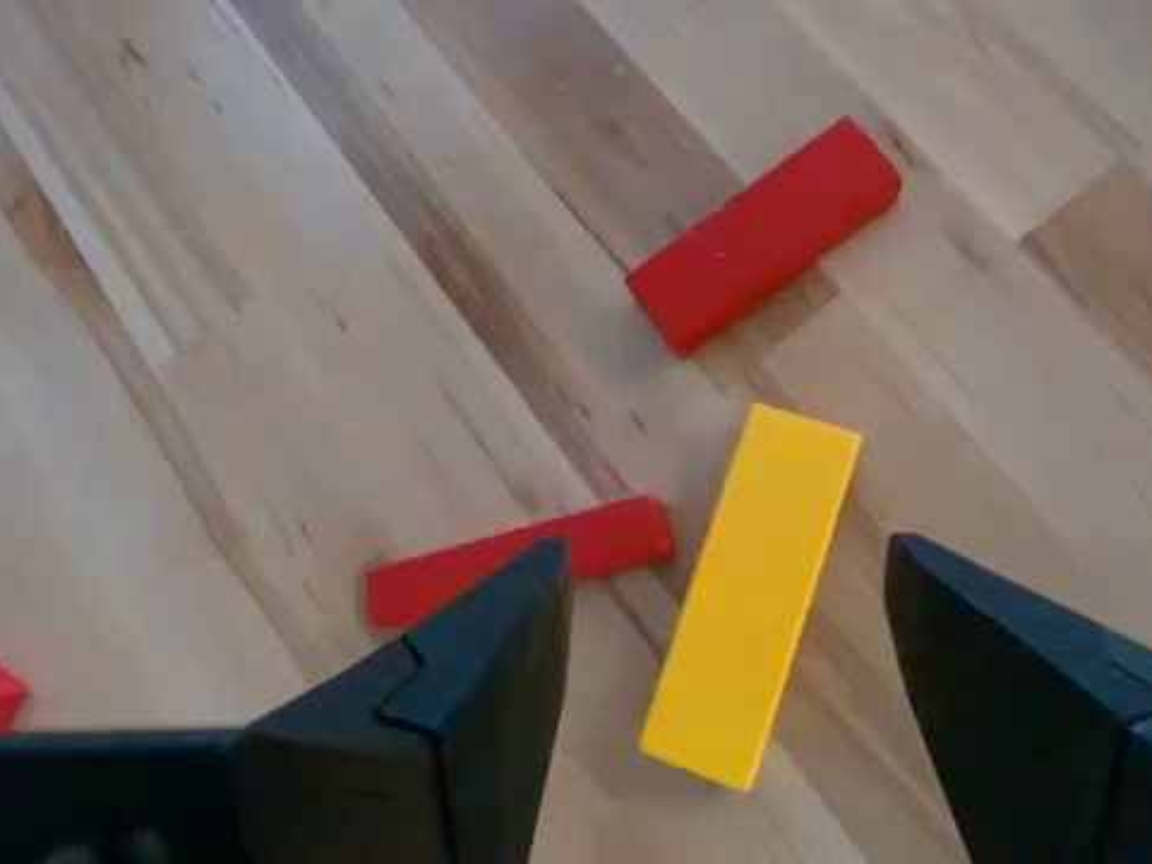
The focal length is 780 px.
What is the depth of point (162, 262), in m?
0.248
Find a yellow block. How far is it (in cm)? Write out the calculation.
Location: (795, 457)
Edge pixels: (693, 772), (805, 420)
Apparent size = sqrt((805 - 693)**2 + (772 - 420)**2) = 369 px
True size ~ 9.0 cm
Distance = focal length * true size / apparent size = 780 * 9.0 / 369 = 19.0 cm
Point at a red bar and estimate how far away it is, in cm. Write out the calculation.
Location: (714, 274)
Edge pixels: (653, 319), (879, 153)
Apparent size = sqrt((879 - 653)**2 + (319 - 153)**2) = 280 px
True size ~ 7.6 cm
Distance = focal length * true size / apparent size = 780 * 7.6 / 280 = 21.2 cm
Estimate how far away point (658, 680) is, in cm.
19.2
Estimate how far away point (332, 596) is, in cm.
22.0
